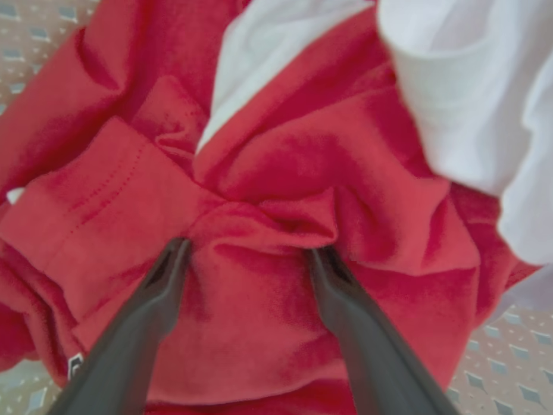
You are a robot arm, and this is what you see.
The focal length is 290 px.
* **extra depth of the surface at (489, 371) over the surface at (13, 74):** 2.8 centimeters
* **measured distance the surface at (144, 80) to the surface at (19, 406):** 14.3 centimeters
* **the surface at (418, 403) distance from viewpoint:** 5.3 centimeters
* **the surface at (544, 366) vs the surface at (19, 406) farther:** the surface at (544, 366)
